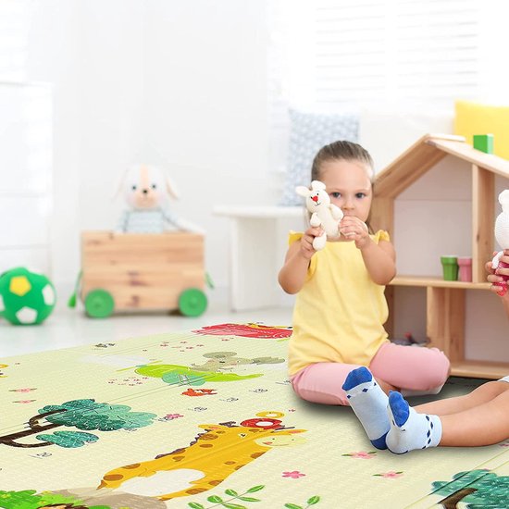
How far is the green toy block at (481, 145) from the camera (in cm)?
215.8
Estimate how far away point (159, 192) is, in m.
3.582
